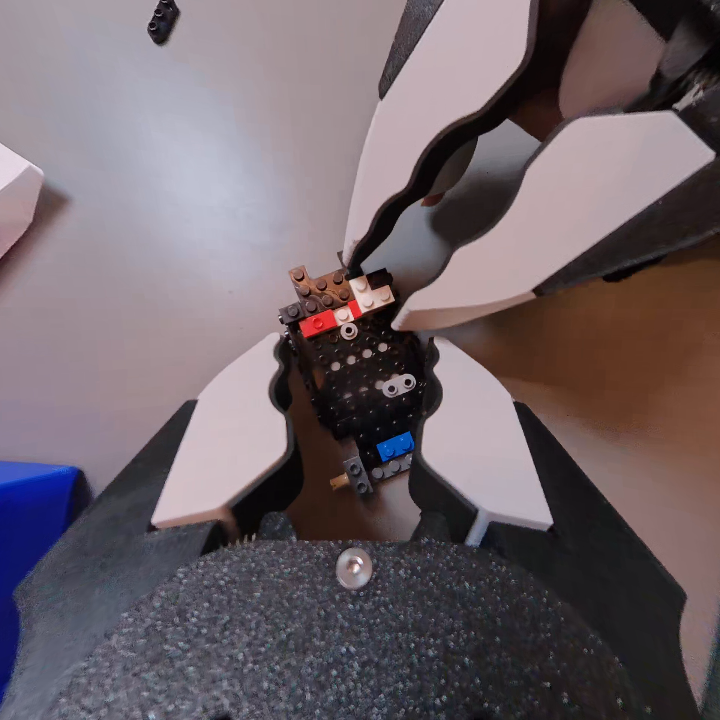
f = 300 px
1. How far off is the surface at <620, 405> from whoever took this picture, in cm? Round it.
14 centimeters
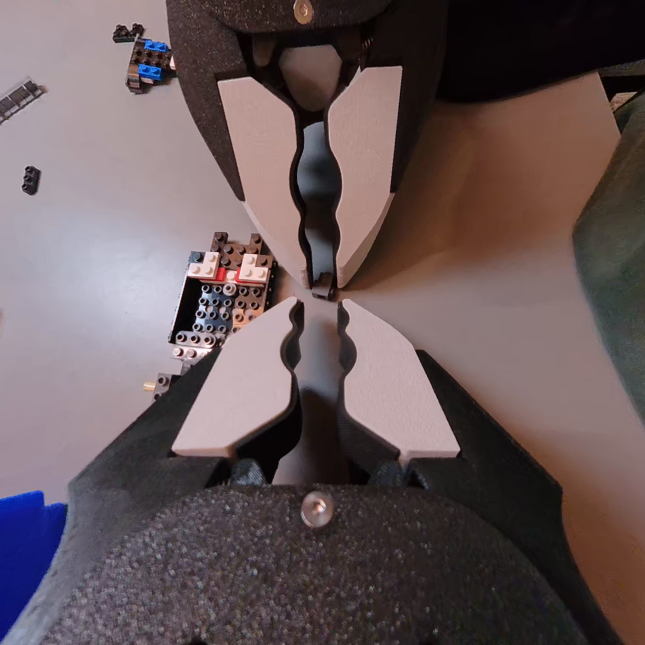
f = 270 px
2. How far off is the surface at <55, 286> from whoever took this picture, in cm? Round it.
18 centimeters
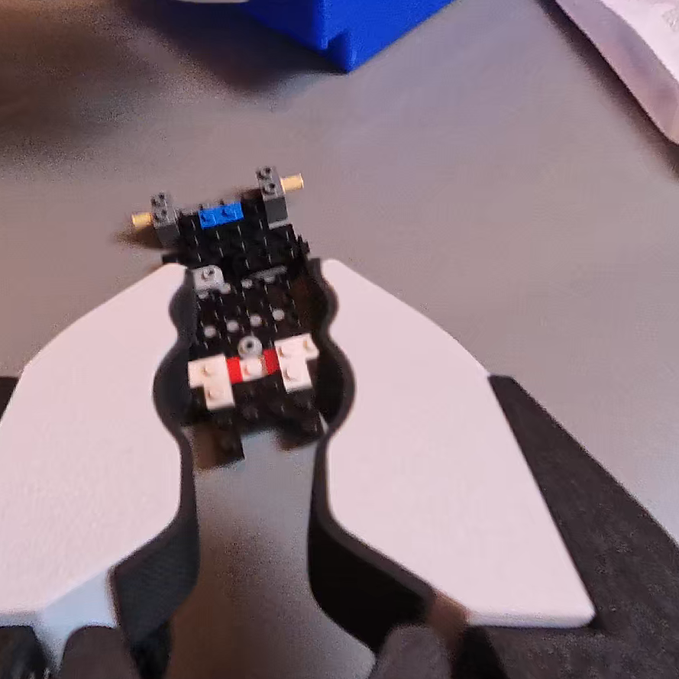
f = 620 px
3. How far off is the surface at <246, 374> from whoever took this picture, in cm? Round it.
19 centimeters
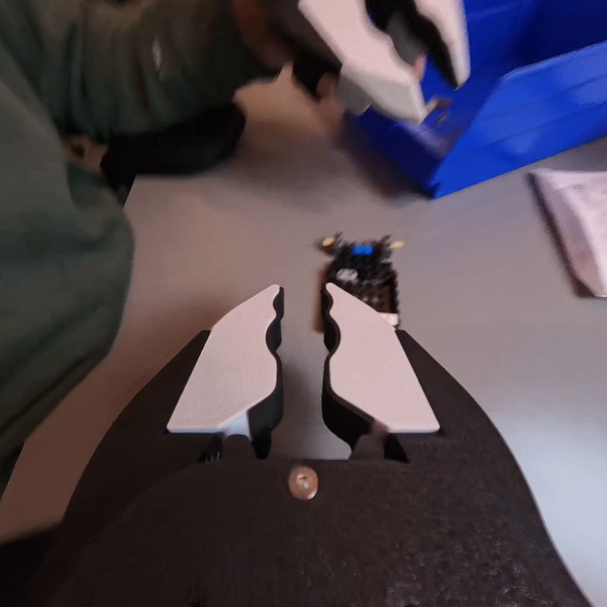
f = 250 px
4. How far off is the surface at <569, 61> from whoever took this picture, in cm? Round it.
15 centimeters
